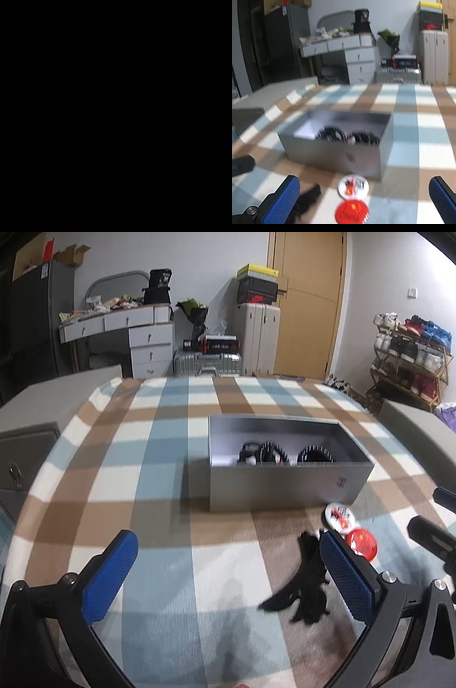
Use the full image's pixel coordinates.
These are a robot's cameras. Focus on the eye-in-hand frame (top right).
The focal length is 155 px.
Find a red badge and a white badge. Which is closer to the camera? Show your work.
Red badge: at (352, 213), depth ≈ 16.8 cm
White badge: at (353, 185), depth ≈ 20.8 cm
Comparison: 16.8 < 20.8
Closer to the camera: red badge
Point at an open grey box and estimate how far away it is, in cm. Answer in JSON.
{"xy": [336, 156], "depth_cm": 21.5}
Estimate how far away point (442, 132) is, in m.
0.300
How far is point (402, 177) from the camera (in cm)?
21.7
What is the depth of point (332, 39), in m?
1.552
